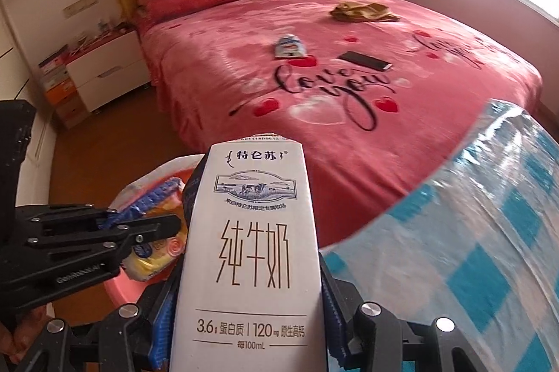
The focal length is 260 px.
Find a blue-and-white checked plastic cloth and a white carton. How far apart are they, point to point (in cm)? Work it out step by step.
Blue-and-white checked plastic cloth: pixel (465, 226), depth ≈ 16.8 cm
White carton: pixel (250, 324), depth ≈ 8.1 cm
Offset in the image plane ≈ 18.2 cm
Depth offset = 16.8 − 8.1 = 8.7 cm
Distance = √(offset in the image plane² + depth offset²) = √(18.2² + 8.7²) = 20.2 cm
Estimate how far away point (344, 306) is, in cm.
8.2
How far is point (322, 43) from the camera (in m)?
0.693
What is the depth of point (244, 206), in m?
0.112
